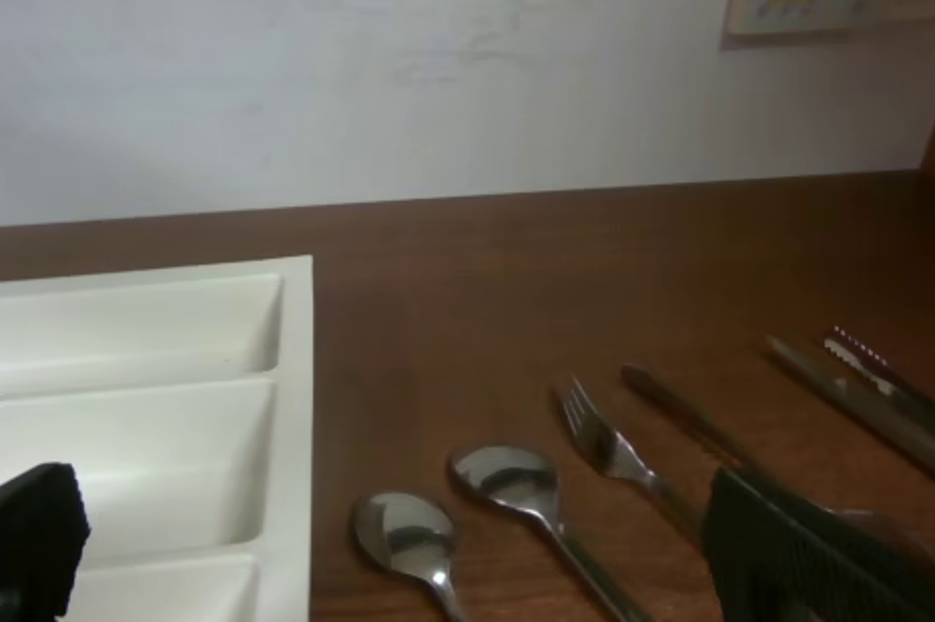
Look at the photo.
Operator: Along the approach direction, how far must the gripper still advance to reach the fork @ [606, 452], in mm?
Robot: Close to 186 mm.
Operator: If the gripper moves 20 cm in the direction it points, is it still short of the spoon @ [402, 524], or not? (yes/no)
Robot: No
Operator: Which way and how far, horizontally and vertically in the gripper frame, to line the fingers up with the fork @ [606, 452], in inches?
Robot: In the tool frame, pointing the fingers straight at the fork @ [606, 452] calls for a shift of 4.3 in to the right and 6.0 in down.
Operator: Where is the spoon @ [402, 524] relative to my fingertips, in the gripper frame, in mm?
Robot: You'd move 7 mm to the right, 163 mm down and 148 mm forward.
